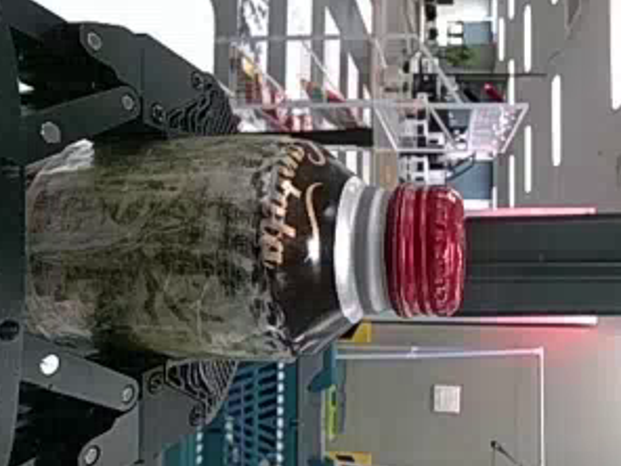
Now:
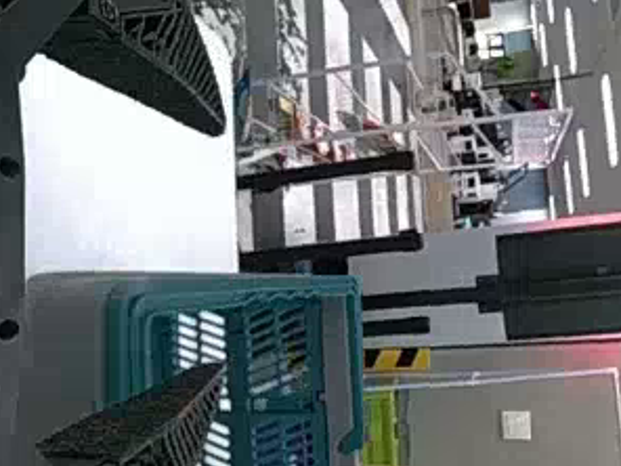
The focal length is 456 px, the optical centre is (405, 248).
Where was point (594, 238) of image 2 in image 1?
[535, 227]
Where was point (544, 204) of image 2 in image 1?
[487, 195]
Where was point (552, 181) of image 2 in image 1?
[497, 174]
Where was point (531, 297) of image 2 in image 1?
[475, 276]
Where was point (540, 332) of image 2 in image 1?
[479, 311]
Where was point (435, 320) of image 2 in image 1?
hidden
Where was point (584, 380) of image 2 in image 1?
[512, 360]
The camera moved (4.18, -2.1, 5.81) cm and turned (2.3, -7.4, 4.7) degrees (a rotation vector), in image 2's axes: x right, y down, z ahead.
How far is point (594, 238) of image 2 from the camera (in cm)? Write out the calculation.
Match in image 1: (535, 227)
Lens distortion: small
Without the rotation = (535, 227) rotated by (-2.3, 7.4, -4.7) degrees = (600, 231)
Parallax in y = 231 - 238 = -7 px, too small to triangulate
Depth by eye: about 139.7 cm
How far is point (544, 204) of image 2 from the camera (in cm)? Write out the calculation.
Match in image 1: (487, 195)
Lens distortion: small
Without the rotation = (487, 195) rotated by (-2.3, 7.4, -4.7) degrees = (545, 203)
Parallax in x = 545 - 544 = 1 px, too small to triangulate
Depth by eye: about 696.6 cm
